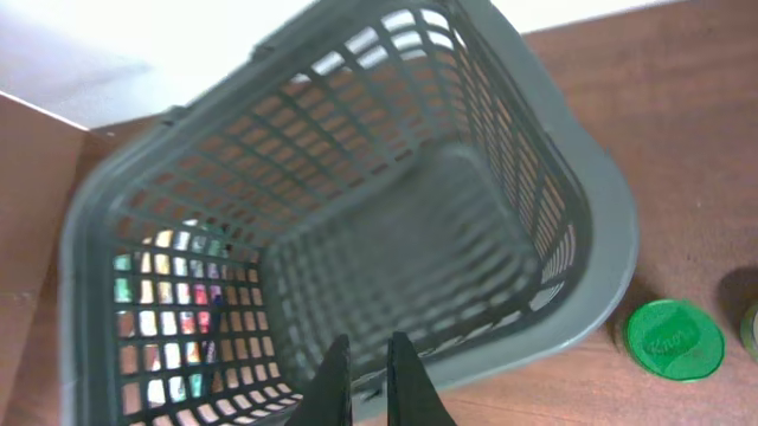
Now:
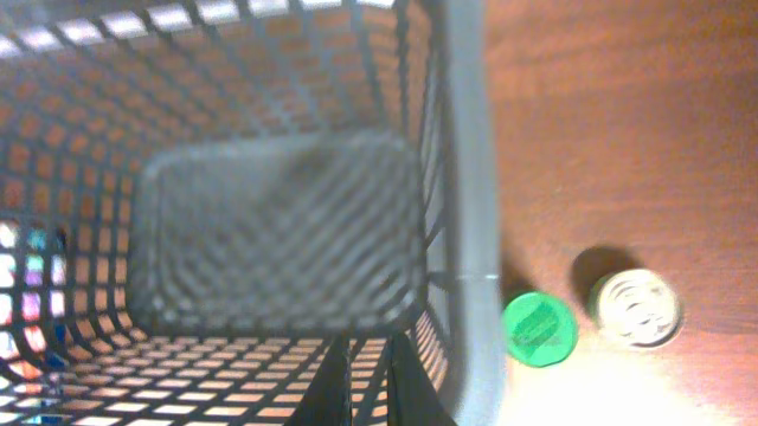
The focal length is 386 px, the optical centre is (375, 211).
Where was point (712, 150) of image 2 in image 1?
out of view
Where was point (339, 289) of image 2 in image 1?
[457, 289]
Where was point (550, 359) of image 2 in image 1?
[690, 372]
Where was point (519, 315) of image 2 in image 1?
[649, 323]
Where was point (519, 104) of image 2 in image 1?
[650, 118]
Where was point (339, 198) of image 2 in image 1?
[461, 206]
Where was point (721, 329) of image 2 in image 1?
out of view
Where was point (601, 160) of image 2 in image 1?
[755, 173]
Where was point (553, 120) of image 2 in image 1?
[692, 132]
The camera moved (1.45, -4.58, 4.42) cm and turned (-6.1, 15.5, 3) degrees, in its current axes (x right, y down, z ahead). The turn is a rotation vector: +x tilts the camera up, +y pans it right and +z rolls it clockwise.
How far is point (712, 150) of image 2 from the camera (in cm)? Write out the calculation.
In image 1: out of view, so can't triangulate
Depth: about 40.6 cm
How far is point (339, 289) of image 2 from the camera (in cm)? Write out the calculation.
In image 1: (457, 289)
Lens distortion: small
Without the rotation = (457, 289) rotated by (6.1, -15.5, -3) degrees = (354, 244)
Disparity in y = 244 - 289 = -45 px
Pixels from centre = 244 - 211 = 33 px
Depth = (focal length * move down - pixels from centre * move ahead) / disparity = (386 * (-4.58) - 33 * 4.42) / (-45) = (-1767.88 - 145.86) / (-45) = -1913.74 / (-45) = 42.5 cm
